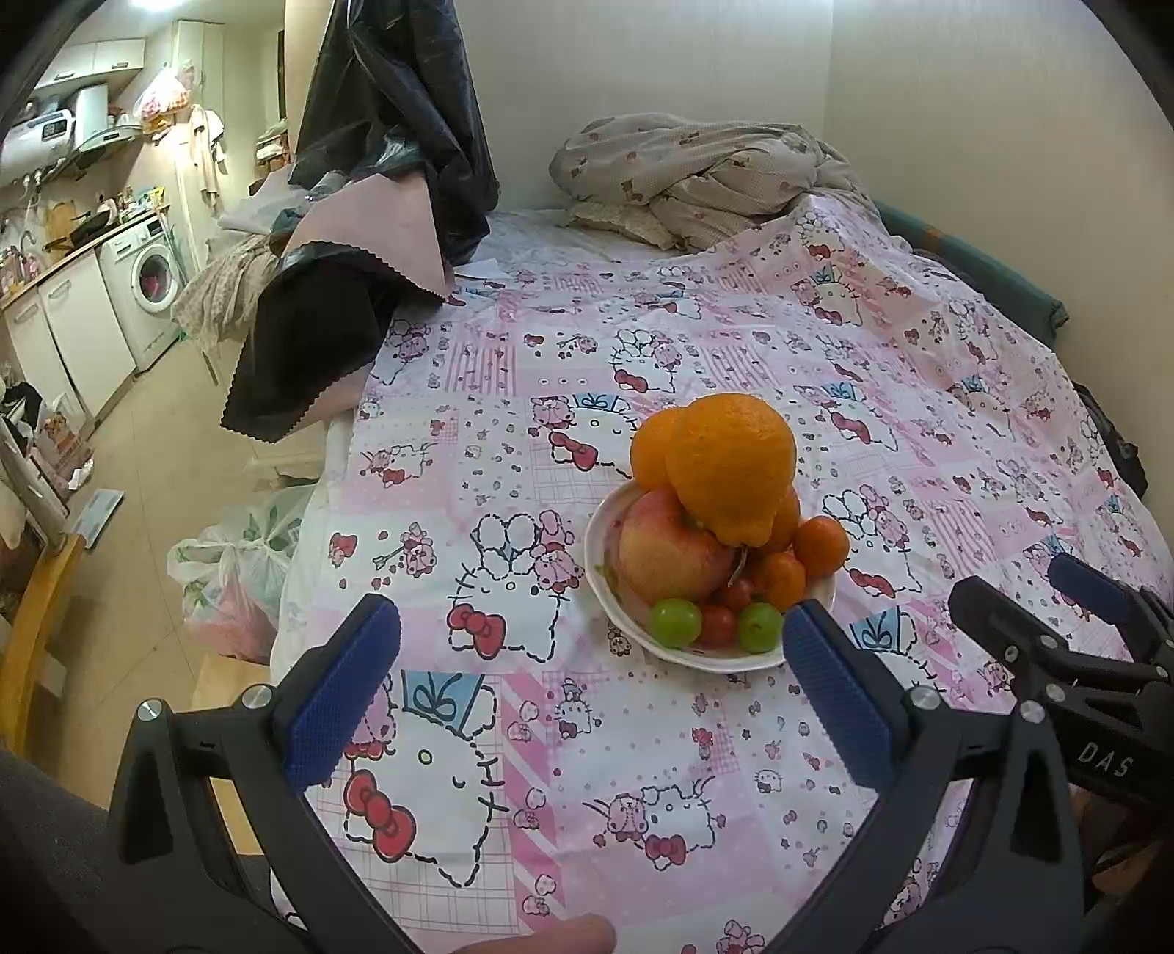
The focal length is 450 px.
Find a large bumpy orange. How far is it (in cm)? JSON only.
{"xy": [731, 448], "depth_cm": 24.9}
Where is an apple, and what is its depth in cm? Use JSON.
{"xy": [666, 558], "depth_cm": 27.7}
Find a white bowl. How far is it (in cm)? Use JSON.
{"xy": [625, 607], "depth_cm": 30.1}
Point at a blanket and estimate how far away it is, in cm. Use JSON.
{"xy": [711, 180], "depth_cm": 85.0}
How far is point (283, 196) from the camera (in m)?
0.615
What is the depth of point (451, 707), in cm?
24.1
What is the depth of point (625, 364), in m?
0.564
